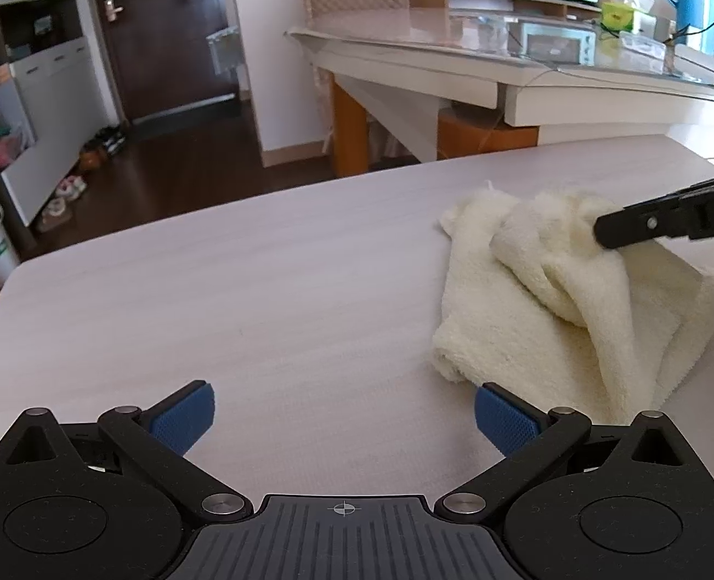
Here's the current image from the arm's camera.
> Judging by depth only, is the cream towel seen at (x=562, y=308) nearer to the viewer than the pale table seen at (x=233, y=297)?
yes
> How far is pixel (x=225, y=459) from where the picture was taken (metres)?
0.160 metres
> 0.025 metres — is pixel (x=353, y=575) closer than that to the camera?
no
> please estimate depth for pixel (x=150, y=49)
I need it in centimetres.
254.4 centimetres
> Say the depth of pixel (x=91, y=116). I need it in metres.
2.335 metres
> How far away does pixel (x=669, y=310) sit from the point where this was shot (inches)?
7.0 inches
